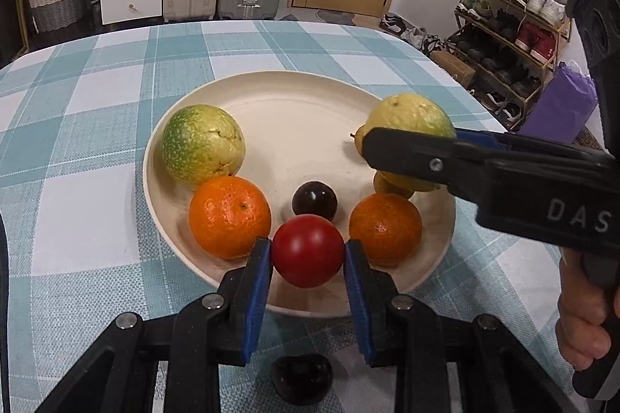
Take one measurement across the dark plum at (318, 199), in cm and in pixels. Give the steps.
Physical size ≈ 2.9 cm
Opposite edges: (293, 195), (337, 203)
Apparent size = √((337 − 293)² + (203 − 195)²) = 45 px
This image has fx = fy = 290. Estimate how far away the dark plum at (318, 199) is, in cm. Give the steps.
Distance = focal length × physical size / apparent size = 290 × 2.9 / 45 = 18.7 cm
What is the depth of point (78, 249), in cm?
14.3
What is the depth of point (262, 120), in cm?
25.2
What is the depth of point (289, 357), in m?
0.12
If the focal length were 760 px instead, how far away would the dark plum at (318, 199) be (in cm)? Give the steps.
Distance = focal length × physical size / apparent size = 760 × 2.9 / 45 = 49.0 cm
